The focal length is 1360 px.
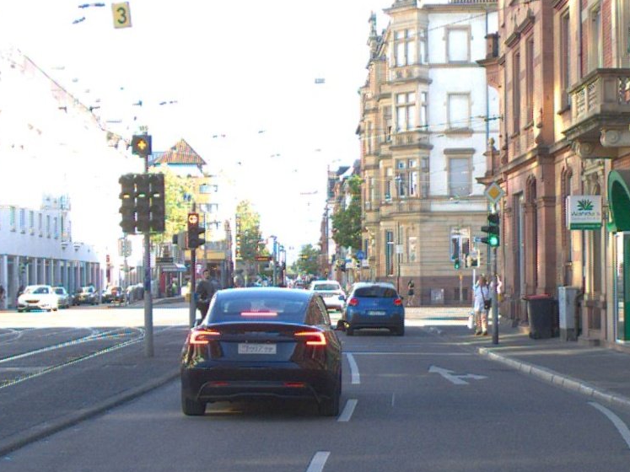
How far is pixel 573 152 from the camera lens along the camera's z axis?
33.8 m

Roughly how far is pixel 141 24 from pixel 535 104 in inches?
681

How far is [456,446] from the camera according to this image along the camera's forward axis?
12.9m

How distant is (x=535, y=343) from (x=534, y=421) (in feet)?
56.1

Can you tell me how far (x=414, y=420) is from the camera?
15340mm

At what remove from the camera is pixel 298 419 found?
15.7 m

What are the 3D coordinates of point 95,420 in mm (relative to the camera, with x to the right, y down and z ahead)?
(-2461, 1978, 15569)

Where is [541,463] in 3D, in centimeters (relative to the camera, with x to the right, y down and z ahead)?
(192, 186, 1147)

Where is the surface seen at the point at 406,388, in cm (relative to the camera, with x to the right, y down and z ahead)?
(136, 216, 2011)

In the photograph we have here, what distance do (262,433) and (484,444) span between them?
239 cm

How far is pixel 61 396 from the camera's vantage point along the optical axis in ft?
58.6

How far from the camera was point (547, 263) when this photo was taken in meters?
36.1

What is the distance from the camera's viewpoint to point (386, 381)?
846 inches

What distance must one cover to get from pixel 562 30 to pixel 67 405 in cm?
2214

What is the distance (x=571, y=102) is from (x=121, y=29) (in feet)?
49.3

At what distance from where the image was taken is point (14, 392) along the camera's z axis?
18929 mm

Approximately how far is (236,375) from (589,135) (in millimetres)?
14908

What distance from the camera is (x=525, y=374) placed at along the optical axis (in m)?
23.8
